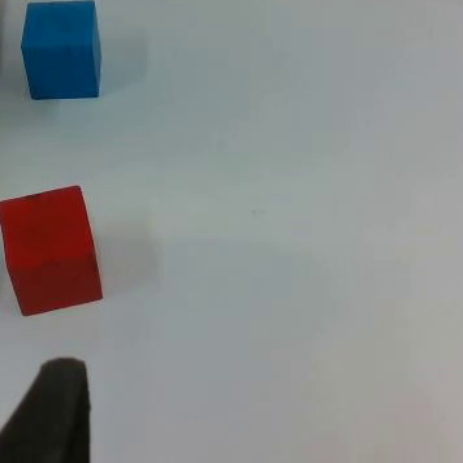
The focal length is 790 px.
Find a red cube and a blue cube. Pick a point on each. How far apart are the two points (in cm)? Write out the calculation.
Red cube: pixel (50, 249), depth ≈ 42.5 cm
Blue cube: pixel (61, 50), depth ≈ 53.7 cm
Offset in the image plane ≈ 12.7 cm
Depth offset = 53.7 - 42.5 = 11.2 cm
Straight-line distance = √(offset in the image plane² + depth offset²) = √(12.7² + 11.2²) = 16.9 cm
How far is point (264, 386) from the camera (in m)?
0.418
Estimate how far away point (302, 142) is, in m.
0.529
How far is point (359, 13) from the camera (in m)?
0.614
